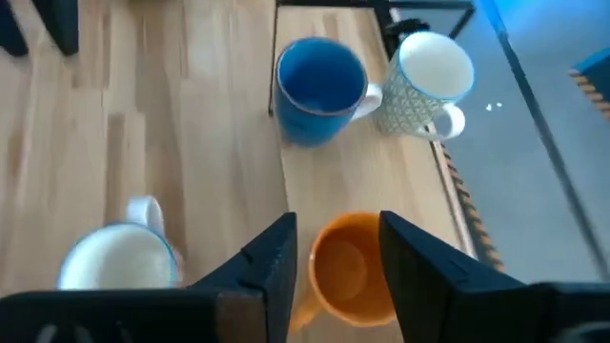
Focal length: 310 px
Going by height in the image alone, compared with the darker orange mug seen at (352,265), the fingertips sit higher.
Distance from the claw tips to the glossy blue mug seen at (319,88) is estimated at 248 millimeters.
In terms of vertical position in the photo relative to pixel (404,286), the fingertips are further up.
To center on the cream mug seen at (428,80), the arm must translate right.
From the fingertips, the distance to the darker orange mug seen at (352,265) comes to 236 millimeters.
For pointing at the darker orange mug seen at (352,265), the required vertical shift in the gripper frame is down.
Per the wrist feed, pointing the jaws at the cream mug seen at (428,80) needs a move up.
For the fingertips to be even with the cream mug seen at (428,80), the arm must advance 226 millimeters.
